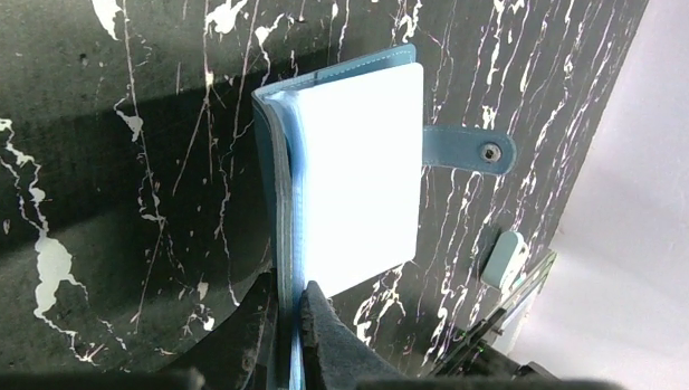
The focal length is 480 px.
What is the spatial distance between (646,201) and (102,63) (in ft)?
2.564

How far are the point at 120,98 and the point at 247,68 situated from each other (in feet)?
0.164

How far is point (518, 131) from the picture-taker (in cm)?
44.9

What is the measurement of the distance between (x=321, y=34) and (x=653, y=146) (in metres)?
0.665

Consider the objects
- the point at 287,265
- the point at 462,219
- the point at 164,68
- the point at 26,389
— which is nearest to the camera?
the point at 26,389

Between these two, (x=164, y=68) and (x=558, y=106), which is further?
(x=558, y=106)

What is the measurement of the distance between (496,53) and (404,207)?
170mm

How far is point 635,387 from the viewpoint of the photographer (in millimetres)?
836

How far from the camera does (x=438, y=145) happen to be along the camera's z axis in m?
0.232

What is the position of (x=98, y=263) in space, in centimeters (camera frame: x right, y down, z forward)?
(-8.3, 2.3, 15.5)

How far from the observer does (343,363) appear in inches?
3.03

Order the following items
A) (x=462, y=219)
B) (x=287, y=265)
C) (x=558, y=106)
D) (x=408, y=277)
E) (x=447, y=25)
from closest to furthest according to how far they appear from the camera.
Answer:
(x=287, y=265) < (x=447, y=25) < (x=408, y=277) < (x=462, y=219) < (x=558, y=106)

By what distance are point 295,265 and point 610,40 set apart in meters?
0.570

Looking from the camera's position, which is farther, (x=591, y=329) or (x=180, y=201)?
(x=591, y=329)

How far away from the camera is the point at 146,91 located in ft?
0.481

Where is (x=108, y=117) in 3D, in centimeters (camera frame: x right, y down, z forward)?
(-7.1, -2.3, 14.0)

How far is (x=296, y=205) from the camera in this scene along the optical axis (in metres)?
0.126

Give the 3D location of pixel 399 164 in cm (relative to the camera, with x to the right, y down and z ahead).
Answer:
(2.3, -1.3, 21.3)

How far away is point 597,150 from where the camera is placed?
0.747m

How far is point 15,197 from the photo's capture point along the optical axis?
4.94 inches

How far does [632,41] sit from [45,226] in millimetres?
729

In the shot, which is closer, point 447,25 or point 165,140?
point 165,140

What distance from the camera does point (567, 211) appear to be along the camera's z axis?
0.807 meters
